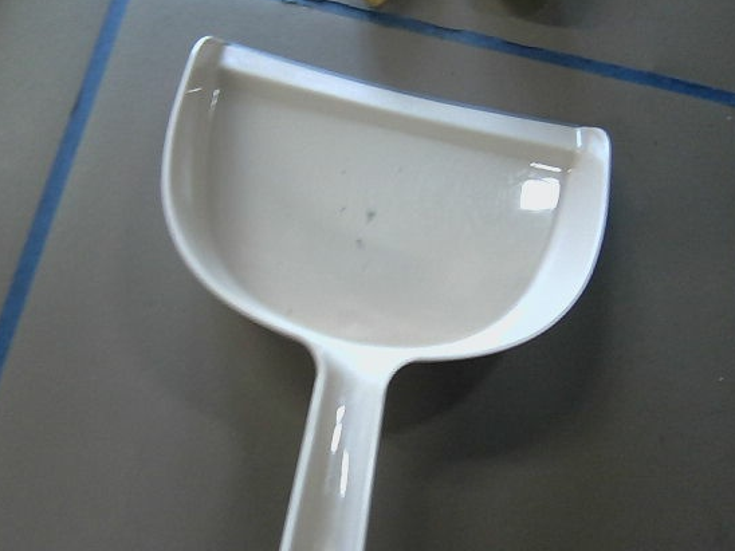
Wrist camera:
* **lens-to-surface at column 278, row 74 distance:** 35.1 cm.
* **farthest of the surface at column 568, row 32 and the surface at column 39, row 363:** The surface at column 568, row 32.
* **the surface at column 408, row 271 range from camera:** 33.5 cm.
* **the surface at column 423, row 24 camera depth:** 38.2 cm.
